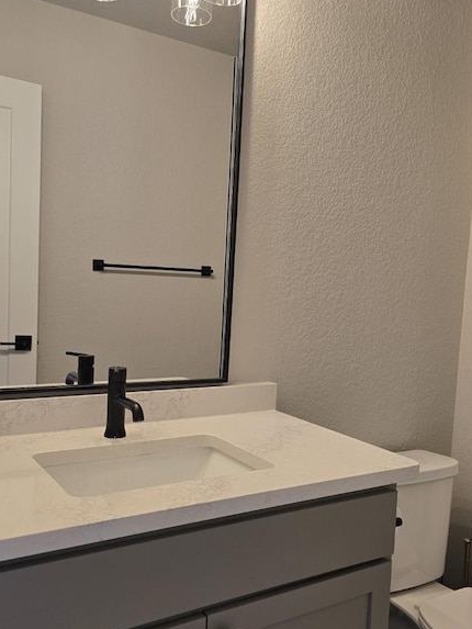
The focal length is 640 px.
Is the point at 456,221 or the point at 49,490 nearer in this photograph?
the point at 49,490

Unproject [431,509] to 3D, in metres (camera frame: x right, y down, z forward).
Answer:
(0.59, 0.59, 1.88)

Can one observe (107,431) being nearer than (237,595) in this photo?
No

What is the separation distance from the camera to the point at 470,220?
2.26 m

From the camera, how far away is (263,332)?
1.82 metres

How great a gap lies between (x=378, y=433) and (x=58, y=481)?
3.68 ft

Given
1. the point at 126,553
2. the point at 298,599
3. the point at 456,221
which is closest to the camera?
the point at 126,553

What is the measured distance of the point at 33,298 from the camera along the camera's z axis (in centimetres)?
148

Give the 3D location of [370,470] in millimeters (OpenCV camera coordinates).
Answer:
(273, 316, 1271)

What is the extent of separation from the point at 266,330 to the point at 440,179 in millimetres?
857

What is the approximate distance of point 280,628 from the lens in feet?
3.92

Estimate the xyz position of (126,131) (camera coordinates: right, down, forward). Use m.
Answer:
(-0.26, -0.44, 1.57)

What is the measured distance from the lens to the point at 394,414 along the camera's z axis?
2114 millimetres

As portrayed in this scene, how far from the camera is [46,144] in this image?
1.48m

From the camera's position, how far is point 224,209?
173cm

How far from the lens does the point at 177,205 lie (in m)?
1.66

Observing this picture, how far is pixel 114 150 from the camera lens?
1558mm

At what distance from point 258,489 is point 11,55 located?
3.48 feet

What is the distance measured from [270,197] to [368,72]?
0.53m

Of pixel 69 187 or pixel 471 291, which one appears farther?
pixel 471 291

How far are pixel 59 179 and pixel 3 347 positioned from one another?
1.32ft

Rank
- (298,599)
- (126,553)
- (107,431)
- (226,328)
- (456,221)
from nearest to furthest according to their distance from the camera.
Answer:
1. (126,553)
2. (298,599)
3. (107,431)
4. (226,328)
5. (456,221)

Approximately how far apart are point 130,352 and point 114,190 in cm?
40
